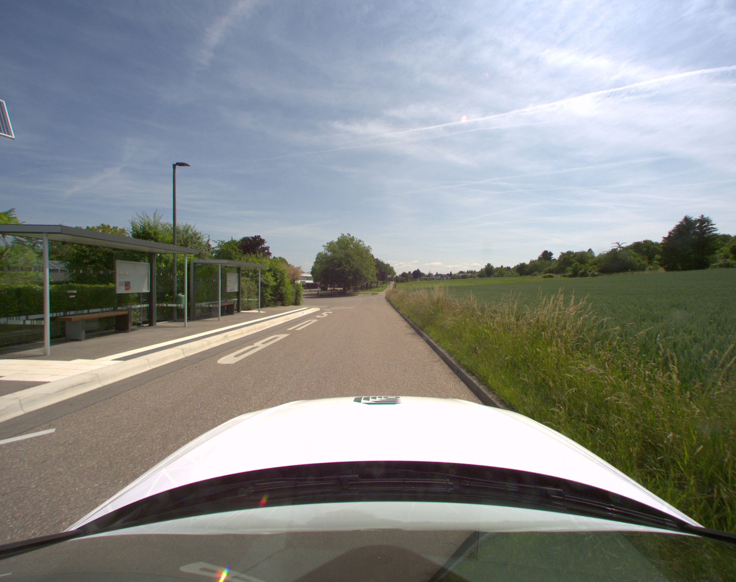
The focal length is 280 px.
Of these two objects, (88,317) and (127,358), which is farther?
(88,317)

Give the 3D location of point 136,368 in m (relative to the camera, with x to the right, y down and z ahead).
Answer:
(-4.36, 1.44, 5.44)

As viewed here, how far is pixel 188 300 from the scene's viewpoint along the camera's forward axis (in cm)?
1188

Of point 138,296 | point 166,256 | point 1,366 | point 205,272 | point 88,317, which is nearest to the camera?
point 1,366

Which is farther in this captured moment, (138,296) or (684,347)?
(138,296)

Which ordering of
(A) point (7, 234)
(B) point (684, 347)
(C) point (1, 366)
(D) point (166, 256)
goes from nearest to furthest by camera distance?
(B) point (684, 347) < (C) point (1, 366) < (A) point (7, 234) < (D) point (166, 256)

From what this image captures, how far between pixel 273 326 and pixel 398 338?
5874mm

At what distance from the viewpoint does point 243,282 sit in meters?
17.0

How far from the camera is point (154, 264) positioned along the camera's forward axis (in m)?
9.81

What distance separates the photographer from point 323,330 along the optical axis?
10851mm

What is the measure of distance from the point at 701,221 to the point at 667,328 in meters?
83.8

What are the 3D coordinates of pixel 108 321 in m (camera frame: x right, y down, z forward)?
(-7.98, 0.91, 8.88)

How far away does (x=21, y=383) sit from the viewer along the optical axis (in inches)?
165

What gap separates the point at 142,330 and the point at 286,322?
18.1 ft

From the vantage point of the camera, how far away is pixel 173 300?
11.1 metres

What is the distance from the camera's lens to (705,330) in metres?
3.46

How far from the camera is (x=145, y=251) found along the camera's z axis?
1114 centimetres

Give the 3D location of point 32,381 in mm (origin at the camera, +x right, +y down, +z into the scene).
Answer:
(-4927, 1313, 4267)

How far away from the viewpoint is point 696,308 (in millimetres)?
4780

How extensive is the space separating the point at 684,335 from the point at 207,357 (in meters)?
7.97

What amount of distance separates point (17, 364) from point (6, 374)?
0.72 m

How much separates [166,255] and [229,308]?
387cm

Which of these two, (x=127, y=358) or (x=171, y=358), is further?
(x=171, y=358)
